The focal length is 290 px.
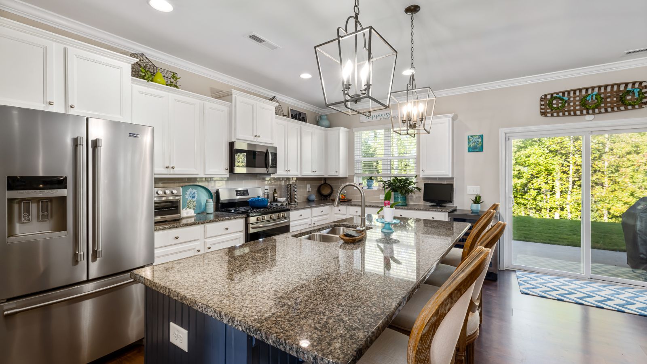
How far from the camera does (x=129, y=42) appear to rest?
2816 mm

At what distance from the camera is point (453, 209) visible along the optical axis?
13.0ft

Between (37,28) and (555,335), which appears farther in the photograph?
(555,335)

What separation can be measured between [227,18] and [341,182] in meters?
3.53

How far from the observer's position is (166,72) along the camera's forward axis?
3.12 meters

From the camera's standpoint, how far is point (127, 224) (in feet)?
7.18

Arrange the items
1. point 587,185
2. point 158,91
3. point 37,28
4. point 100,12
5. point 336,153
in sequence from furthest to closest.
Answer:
point 336,153 → point 587,185 → point 158,91 → point 100,12 → point 37,28

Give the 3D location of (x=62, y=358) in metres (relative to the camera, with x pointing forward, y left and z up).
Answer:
(1.88, 1.71, -1.16)

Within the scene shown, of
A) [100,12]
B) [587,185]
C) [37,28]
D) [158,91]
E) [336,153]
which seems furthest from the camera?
[336,153]

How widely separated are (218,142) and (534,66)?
386cm

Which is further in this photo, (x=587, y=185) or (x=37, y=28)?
(x=587, y=185)

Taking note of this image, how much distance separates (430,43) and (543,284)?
3.16m

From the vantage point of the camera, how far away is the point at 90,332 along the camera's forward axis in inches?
79.1

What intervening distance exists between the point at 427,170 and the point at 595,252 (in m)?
2.25

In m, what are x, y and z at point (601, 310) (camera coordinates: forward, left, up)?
(2.84, -2.74, -1.27)

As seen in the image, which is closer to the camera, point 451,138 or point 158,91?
point 158,91

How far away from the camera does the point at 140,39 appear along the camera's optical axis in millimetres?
2785

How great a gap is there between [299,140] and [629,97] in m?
4.11

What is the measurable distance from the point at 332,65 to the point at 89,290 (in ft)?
9.98

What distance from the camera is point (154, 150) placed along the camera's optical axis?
8.88 ft

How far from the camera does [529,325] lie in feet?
8.46

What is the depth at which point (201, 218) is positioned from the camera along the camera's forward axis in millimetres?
3057

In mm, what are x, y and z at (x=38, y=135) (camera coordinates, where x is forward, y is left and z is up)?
(1781, 1762, 289)
